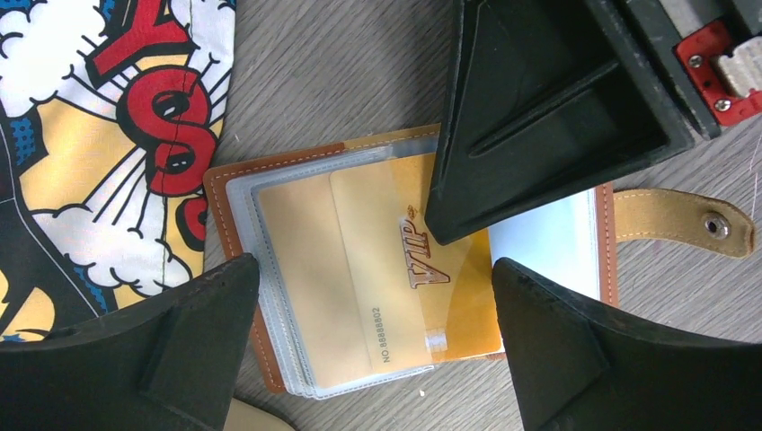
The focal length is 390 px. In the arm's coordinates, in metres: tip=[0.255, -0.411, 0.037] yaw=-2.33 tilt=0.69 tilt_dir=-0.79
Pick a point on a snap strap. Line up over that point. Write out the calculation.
Snap strap: at (682, 220)
Going straight down, the gripper lands at: (374, 264)
Error right in the image ≈ 0.120 m
Error up in the image ≈ 0.016 m
Image right, in the arm's axes = (cos(yaw), sin(yaw)) = (cos(-2.33), sin(-2.33)) = (-0.688, -0.725)
Image up, in the arm's axes = (-sin(yaw), cos(yaw)) = (0.725, -0.688)
Move = error right * image right + error up * image up = 0.120 * (-0.688, -0.725) + 0.016 * (0.725, -0.688) = (-0.071, -0.098) m
New position = tip + move = (0.255, -0.411) + (-0.071, -0.098) = (0.184, -0.509) m
Distance to move = sqrt((-0.071)^2 + (-0.098)^2) = 0.121 m
Lined up before the move (within 0.02 m)? 0.121 >= 0.02, so no
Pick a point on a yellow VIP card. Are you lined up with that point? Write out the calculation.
Yellow VIP card: at (448, 305)
Going straight down, the gripper lands at: (374, 264)
Error right in the image ≈ 0.029 m
Error up in the image ≈ -0.017 m
Image right, in the arm's axes = (cos(yaw), sin(yaw)) = (cos(-2.33), sin(-2.33)) = (-0.688, -0.725)
Image up, in the arm's axes = (-sin(yaw), cos(yaw)) = (0.725, -0.688)
Move = error right * image right + error up * image up = 0.029 * (-0.688, -0.725) + (-0.017) * (0.725, -0.688) = (-0.032, -0.009) m
New position = tip + move = (0.255, -0.411) + (-0.032, -0.009) = (0.223, -0.420) m
Distance to move = sqrt((-0.032)^2 + (-0.009)^2) = 0.033 m
Lined up (within 0.02 m)? 0.033 >= 0.02, so no
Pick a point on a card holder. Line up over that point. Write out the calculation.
Card holder: at (221, 193)
Going straight down, the gripper lands at: (374, 264)
Error right in the image ≈ -0.059 m
Error up in the image ≈ 0.027 m
Image right, in the arm's axes = (cos(yaw), sin(yaw)) = (cos(-2.33), sin(-2.33)) = (-0.688, -0.725)
Image up, in the arm's axes = (-sin(yaw), cos(yaw)) = (0.725, -0.688)
Move = error right * image right + error up * image up = -0.059 * (-0.688, -0.725) + 0.027 * (0.725, -0.688) = (0.060, 0.024) m
New position = tip + move = (0.255, -0.411) + (0.060, 0.024) = (0.315, -0.387) m
Distance to move = sqrt(0.060^2 + 0.024^2) = 0.065 m
Lined up before the move (within 0.02 m)? 0.065 >= 0.02, so no
